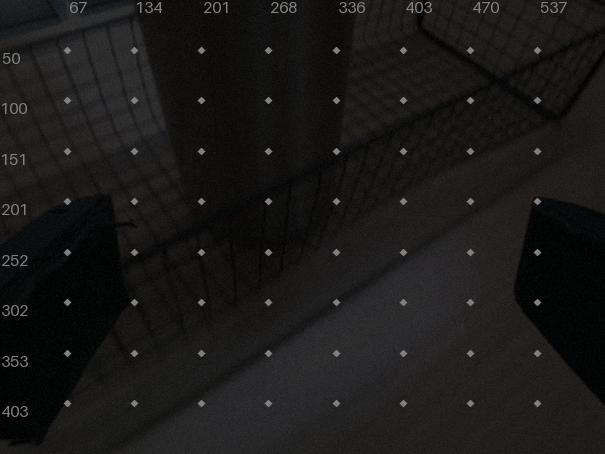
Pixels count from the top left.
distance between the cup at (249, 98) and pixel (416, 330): 14.1 cm
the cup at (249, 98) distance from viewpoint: 17.8 cm
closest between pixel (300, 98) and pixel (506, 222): pixel (300, 98)
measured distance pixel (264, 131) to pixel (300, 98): 2.1 cm
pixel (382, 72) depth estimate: 36.8 cm
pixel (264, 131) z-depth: 19.2 cm
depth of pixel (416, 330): 23.5 cm
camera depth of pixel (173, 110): 20.1 cm
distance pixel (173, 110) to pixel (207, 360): 11.8 cm
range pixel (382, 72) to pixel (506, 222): 16.2 cm
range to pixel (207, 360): 22.0 cm
